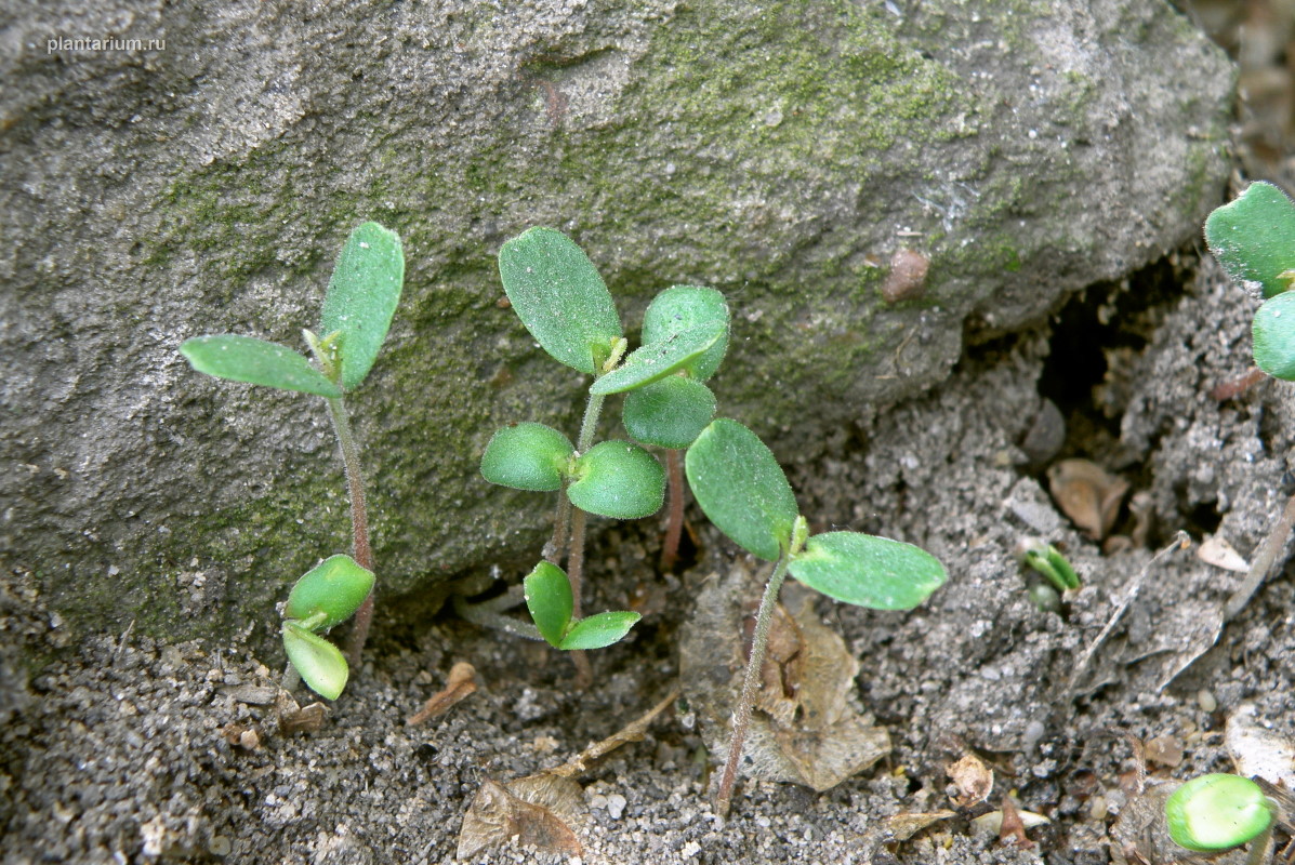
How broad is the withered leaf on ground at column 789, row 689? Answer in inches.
~0.4 inches
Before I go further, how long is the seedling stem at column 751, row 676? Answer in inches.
~0.7 inches
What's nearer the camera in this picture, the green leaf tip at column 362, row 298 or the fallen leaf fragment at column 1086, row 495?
The green leaf tip
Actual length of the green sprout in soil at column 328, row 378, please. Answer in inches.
~1.0 inches
